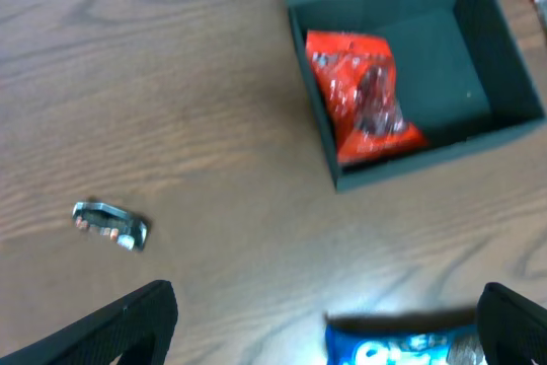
Prompt: Were the photo printed and hung upside down on a wall, which of the Oreo packet at (448, 348) or the red-orange packet at (348, 57) would be seen nearer the ceiling?
Response: the Oreo packet

Prompt: Would pushing the Oreo packet at (448, 348) to the left, as seen from the camera, move it toward the red-orange packet at (348, 57)?
Response: yes

Prompt: If you widened the canvas to add room next to the Oreo packet at (448, 348) on the side away from the red-orange packet at (348, 57), which edge would you extend, left or right?
Response: right

